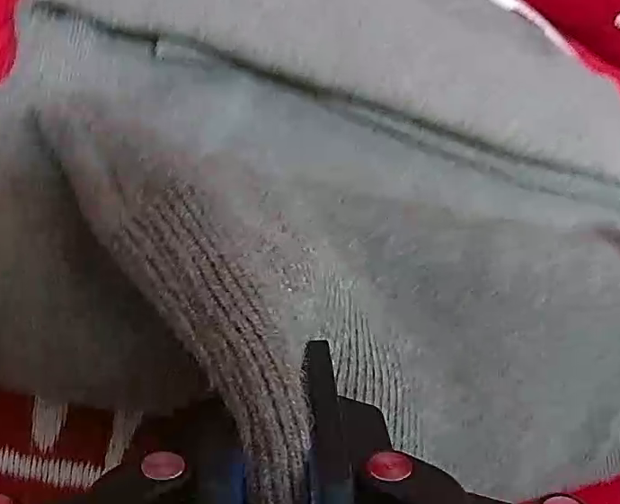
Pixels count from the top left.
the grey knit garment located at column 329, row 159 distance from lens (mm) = 219
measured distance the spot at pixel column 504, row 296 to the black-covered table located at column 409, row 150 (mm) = not in view
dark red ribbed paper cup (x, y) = no dark red ribbed paper cup in view
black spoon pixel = not in the image
